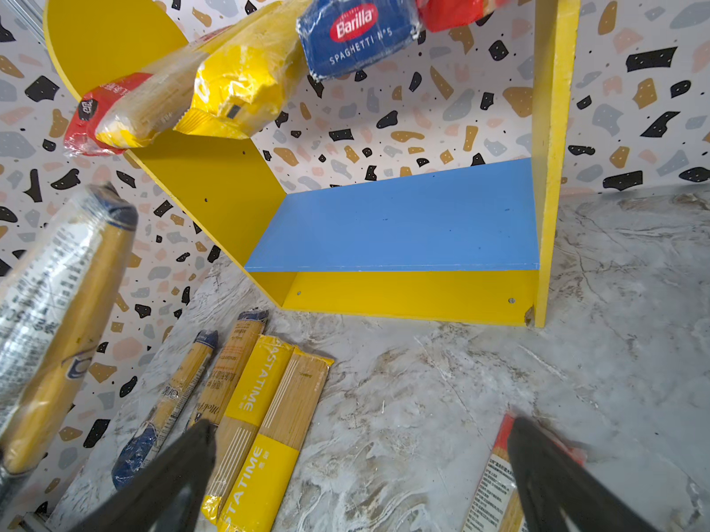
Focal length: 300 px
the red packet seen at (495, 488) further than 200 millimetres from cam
Yes
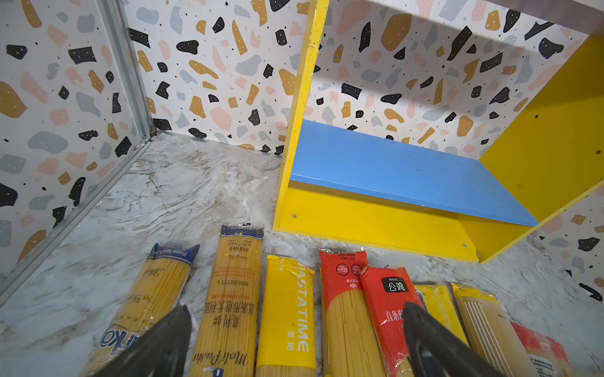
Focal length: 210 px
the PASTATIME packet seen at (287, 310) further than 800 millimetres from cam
No
